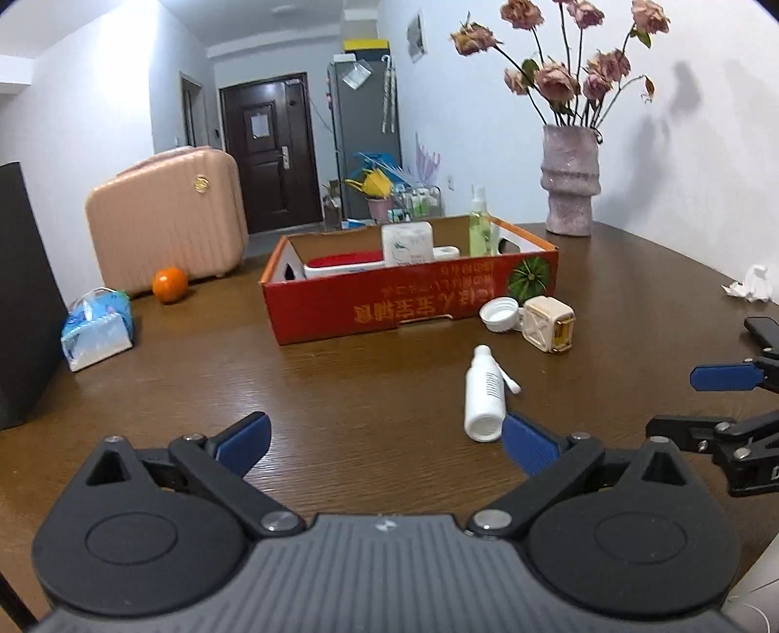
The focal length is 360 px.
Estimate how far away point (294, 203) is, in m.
4.52
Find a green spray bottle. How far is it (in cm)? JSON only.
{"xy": [477, 229], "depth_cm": 49.1}
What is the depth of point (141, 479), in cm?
6.6
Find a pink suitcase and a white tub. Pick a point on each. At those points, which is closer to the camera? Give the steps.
Pink suitcase: pixel (165, 219), depth ≈ 52.5 cm
White tub: pixel (408, 244), depth ≈ 43.9 cm
Depths: 43.9 < 52.5
Closer to the camera: white tub
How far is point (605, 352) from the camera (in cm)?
30.5
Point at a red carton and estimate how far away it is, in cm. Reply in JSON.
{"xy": [408, 305], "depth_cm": 37.0}
